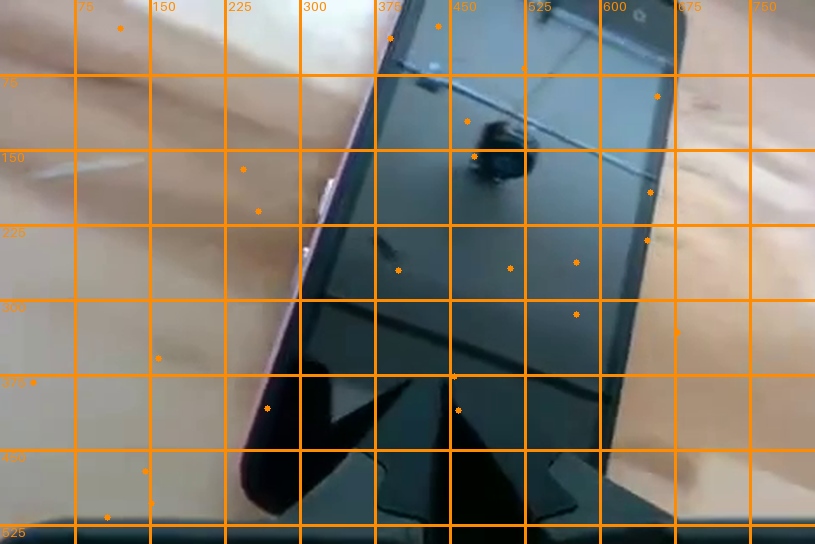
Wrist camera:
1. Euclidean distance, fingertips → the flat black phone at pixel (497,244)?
4.2 cm
